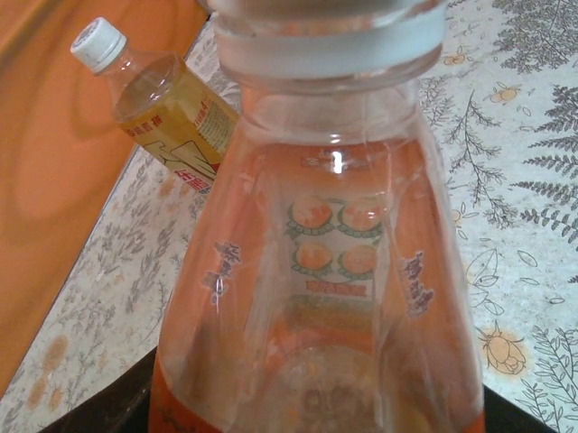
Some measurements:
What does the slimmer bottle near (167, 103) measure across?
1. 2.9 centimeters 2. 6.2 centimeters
2. 6.2 centimeters
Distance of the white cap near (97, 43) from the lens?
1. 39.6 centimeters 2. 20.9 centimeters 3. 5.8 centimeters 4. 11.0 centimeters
2. 20.9 centimeters
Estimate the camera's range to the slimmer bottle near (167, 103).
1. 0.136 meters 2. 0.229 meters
2. 0.229 meters
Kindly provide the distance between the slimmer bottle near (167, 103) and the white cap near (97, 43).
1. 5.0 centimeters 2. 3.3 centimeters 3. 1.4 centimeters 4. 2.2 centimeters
1. 5.0 centimeters
